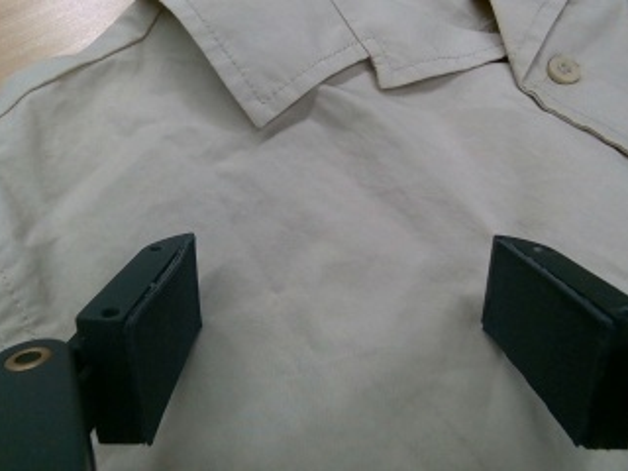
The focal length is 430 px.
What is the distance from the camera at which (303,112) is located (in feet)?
0.42

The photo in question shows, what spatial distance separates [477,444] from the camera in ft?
0.28

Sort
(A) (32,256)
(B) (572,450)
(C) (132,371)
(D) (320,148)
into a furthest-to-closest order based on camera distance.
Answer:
(D) (320,148), (A) (32,256), (B) (572,450), (C) (132,371)

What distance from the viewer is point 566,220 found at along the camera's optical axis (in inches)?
4.26

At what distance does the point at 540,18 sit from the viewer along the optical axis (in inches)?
5.45

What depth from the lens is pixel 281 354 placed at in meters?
0.10

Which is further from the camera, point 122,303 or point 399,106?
point 399,106

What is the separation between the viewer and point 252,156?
12.3 centimetres

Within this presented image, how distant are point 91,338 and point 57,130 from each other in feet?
0.29

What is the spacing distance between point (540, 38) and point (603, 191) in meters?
0.06

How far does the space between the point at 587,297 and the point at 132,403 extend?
6.8cm

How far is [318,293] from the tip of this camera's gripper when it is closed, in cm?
1.4

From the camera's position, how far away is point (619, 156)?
11.8 cm

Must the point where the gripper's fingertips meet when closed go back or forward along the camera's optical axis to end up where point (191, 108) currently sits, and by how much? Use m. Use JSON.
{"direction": "forward", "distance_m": 0.019}

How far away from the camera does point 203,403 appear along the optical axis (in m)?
0.09

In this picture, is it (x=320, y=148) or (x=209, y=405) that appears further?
(x=320, y=148)

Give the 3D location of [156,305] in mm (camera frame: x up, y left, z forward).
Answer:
(-11, 26, 69)

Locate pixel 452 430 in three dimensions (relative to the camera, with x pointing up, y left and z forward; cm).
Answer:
(-4.0, -2.8, 8.7)

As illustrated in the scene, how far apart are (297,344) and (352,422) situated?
0.02m

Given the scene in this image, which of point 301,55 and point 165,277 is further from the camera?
point 301,55

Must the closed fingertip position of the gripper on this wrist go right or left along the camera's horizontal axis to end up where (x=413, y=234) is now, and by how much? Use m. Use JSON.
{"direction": "right", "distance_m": 0.019}

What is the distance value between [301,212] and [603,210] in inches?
3.00

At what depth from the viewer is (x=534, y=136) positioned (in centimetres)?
12.2

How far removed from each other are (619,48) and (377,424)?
0.478ft

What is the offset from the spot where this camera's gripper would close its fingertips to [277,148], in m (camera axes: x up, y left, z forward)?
(0.033, 0.017, 0.010)

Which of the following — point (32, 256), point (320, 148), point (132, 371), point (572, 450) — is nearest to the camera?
point (132, 371)

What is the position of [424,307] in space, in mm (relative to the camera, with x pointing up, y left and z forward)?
(-17, -26, 101)
